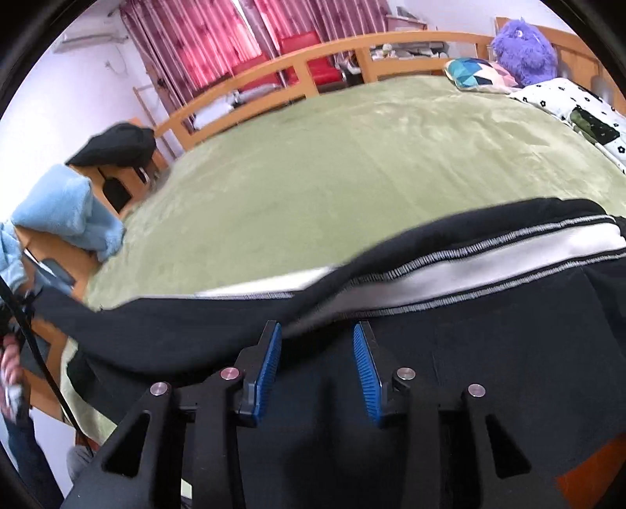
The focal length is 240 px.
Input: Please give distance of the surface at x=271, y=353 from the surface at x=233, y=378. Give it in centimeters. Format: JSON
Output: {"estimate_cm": 2.3}
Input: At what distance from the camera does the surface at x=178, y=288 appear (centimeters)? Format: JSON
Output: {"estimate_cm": 35.7}
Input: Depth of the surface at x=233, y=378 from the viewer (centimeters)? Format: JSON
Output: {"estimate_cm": 7.6}
